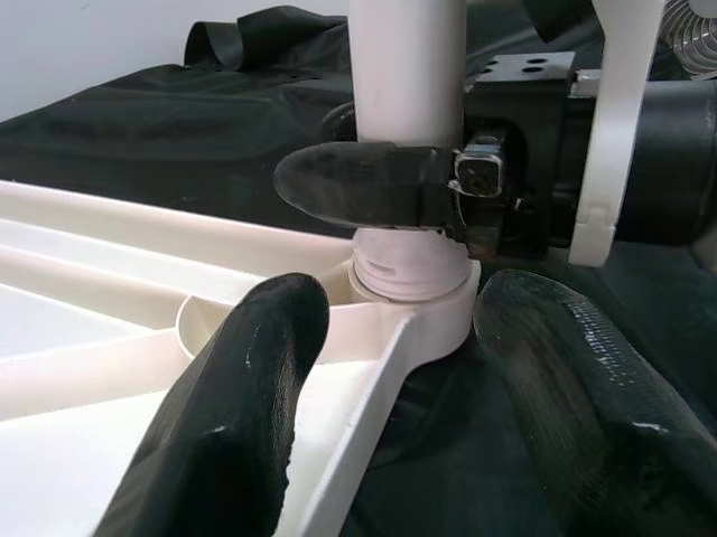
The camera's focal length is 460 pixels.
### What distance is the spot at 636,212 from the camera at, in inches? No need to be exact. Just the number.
5

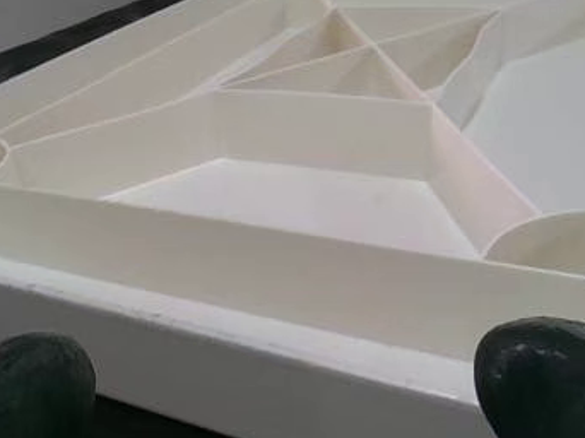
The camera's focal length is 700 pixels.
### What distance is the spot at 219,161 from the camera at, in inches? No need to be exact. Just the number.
11

